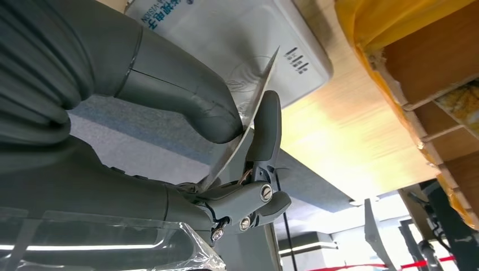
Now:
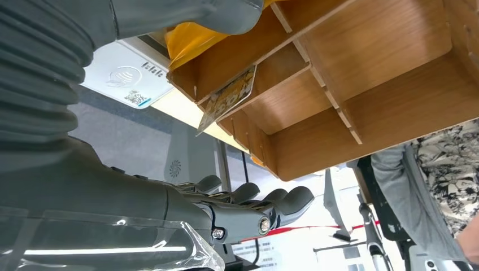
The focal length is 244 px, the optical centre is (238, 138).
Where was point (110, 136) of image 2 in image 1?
[145, 163]
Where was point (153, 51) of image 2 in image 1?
[307, 30]
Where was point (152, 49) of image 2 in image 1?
[306, 28]
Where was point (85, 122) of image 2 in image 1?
[122, 148]
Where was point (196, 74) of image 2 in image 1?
[389, 63]
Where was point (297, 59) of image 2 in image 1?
out of view
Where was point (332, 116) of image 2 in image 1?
out of view
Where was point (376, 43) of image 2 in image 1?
out of view
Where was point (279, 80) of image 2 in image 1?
out of view
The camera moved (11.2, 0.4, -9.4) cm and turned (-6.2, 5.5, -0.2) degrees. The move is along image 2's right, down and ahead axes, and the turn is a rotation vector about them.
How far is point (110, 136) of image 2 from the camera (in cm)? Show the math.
Match in image 1: (145, 163)
Lens distortion: small
With the camera's turn undone = (145, 163) rotated by (6.2, -5.5, 0.2) degrees = (118, 137)
Parallax in x = 118 - 110 = 8 px, too small to triangulate
Estimated depth: about 198.7 cm
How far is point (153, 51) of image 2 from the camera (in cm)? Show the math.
Match in image 1: (307, 30)
Lens distortion: small
With the camera's turn undone = (307, 30) rotated by (6.2, -5.5, 0.2) degrees = (286, 0)
Parallax in x = 286 - 153 = 133 px
Pixels from centre = 286 - 238 = 48 px
Depth = (focal length * move right - pixels from centre * move ahead) / parallax = (244 * 11.2 - 48 * (-9.4)) / 133 = (2732.8 - (-451.2)) / 133 = 3184 / 133 = 23.9 cm
